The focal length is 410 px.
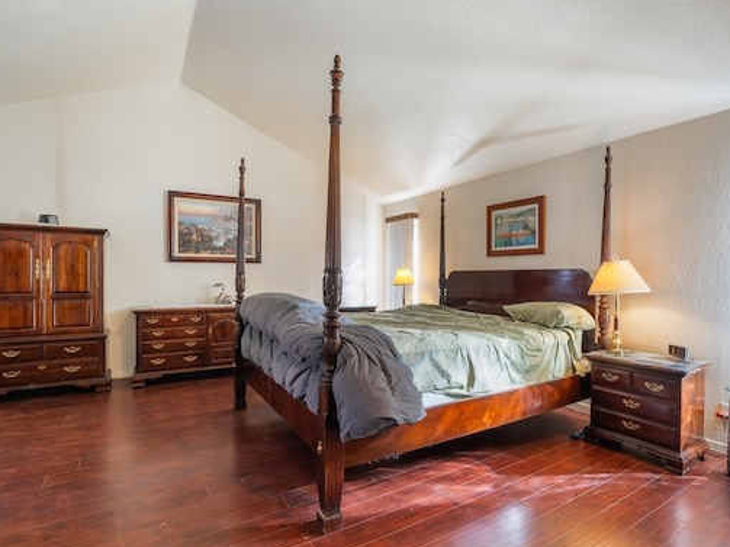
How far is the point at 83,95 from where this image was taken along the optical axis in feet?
15.1

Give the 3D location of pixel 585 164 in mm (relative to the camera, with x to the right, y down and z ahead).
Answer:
(1908, -936, 3435)

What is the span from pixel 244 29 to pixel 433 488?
3.73 metres

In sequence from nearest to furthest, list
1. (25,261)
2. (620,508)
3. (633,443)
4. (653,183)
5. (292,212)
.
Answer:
1. (620,508)
2. (633,443)
3. (653,183)
4. (25,261)
5. (292,212)

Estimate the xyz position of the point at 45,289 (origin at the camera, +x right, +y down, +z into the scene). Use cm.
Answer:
(-295, 15, 403)

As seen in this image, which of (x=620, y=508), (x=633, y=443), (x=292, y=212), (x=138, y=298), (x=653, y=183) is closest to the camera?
(x=620, y=508)

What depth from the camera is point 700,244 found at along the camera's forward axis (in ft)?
8.73

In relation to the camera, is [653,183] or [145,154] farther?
[145,154]

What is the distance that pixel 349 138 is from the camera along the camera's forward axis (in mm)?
4771

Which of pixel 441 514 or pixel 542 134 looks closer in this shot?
pixel 441 514

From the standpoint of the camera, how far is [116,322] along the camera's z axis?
4726mm

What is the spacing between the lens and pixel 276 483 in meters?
2.29

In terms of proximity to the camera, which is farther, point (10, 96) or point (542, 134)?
point (10, 96)

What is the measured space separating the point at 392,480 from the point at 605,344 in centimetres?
199

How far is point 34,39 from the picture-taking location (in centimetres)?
322

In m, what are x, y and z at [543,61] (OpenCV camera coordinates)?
(1.19, -1.40, 2.67)

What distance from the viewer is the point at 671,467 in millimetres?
2282

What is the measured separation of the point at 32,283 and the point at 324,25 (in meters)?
3.46

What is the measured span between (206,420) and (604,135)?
12.9 feet

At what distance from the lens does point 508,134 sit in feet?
11.8

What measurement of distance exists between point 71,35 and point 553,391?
4.44m

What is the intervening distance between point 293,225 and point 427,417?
402 centimetres

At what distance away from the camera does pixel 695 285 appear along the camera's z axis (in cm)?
268
